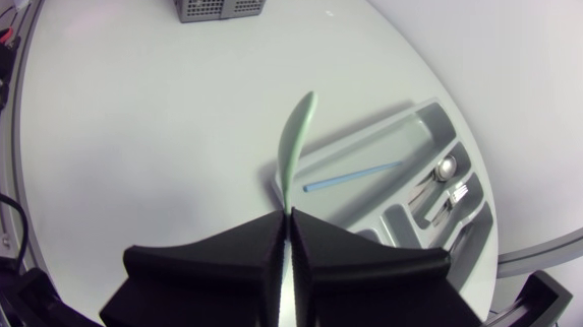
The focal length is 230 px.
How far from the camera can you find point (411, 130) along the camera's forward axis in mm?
376

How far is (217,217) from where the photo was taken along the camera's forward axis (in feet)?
0.690

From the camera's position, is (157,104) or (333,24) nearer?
(157,104)

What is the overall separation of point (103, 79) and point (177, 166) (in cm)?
16.2

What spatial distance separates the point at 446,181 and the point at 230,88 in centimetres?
38.7

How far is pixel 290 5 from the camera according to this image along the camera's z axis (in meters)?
0.394

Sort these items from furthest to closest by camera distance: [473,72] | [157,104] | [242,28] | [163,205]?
1. [473,72]
2. [242,28]
3. [157,104]
4. [163,205]

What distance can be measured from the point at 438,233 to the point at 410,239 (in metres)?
0.115

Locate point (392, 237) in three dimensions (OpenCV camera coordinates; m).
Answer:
(0.126, 0.093, 0.261)

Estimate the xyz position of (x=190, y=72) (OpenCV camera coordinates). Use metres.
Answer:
(-0.127, -0.113, 0.255)

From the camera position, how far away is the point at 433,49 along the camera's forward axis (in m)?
0.524

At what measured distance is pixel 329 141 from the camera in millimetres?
294

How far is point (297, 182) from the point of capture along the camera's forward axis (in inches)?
9.97

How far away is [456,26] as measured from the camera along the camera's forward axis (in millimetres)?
432

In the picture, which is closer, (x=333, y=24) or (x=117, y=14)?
(x=117, y=14)

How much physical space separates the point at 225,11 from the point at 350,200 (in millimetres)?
326

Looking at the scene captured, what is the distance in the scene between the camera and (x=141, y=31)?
247 mm

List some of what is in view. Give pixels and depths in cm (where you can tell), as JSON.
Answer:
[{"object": "thin blue stick", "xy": [352, 176], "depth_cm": 28.4}, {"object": "pale green spoon", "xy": [292, 144]}]
